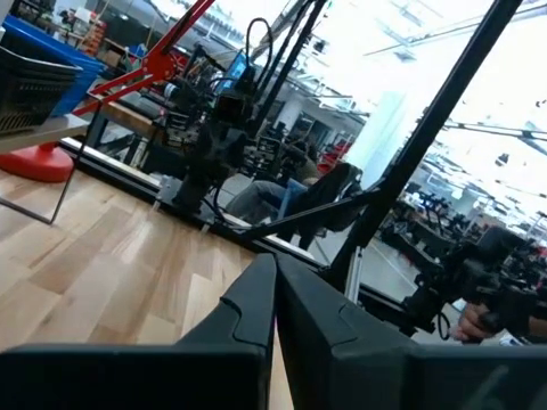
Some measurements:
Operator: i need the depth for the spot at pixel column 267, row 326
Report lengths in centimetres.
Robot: about 6.4 centimetres
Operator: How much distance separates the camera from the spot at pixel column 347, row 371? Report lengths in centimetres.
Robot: about 5.4 centimetres
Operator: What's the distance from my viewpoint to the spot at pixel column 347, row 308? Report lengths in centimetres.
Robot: about 7.2 centimetres
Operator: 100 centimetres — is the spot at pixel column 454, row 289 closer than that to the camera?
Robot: yes
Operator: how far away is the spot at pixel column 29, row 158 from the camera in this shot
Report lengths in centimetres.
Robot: about 56.4 centimetres
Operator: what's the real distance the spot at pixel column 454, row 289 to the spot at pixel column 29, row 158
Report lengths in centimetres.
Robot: about 88.1 centimetres
